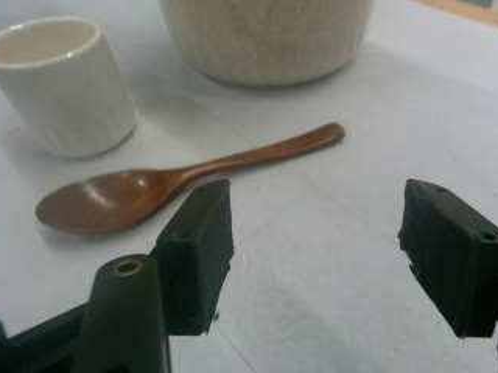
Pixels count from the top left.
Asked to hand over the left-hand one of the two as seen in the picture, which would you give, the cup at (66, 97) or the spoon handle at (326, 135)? the cup
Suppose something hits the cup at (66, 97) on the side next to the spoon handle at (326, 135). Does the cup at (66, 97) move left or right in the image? left
